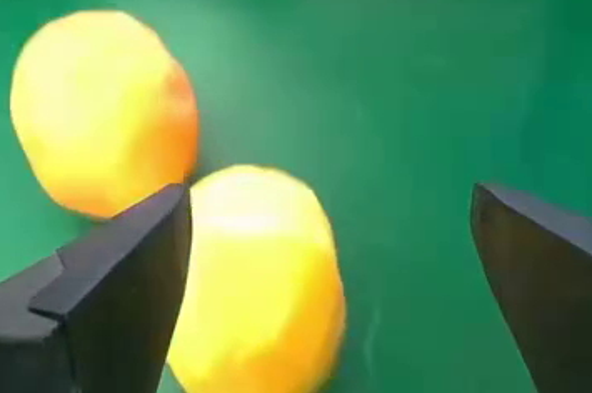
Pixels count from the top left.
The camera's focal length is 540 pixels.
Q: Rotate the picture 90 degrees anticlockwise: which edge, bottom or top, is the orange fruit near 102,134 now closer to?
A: Bottom
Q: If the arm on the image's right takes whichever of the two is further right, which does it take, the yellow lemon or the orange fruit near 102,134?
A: The yellow lemon
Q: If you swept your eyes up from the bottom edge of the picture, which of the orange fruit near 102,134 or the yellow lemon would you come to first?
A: The yellow lemon
